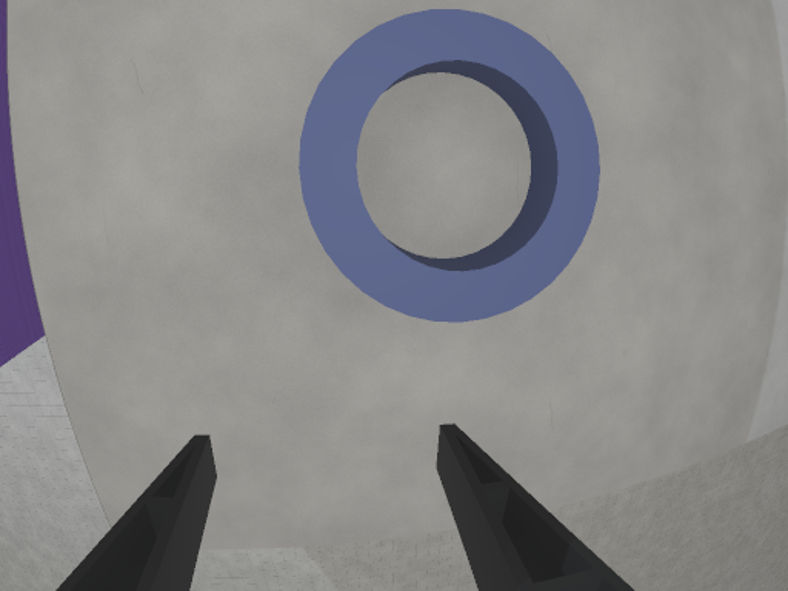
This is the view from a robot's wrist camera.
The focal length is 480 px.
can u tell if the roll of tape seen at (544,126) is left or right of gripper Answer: right
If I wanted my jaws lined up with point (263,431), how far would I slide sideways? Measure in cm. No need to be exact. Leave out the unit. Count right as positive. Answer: -3
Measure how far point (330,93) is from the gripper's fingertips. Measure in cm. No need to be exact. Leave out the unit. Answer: 11
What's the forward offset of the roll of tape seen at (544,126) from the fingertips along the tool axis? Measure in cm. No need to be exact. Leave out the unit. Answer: 6
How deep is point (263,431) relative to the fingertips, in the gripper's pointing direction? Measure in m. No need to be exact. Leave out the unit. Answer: 0.08
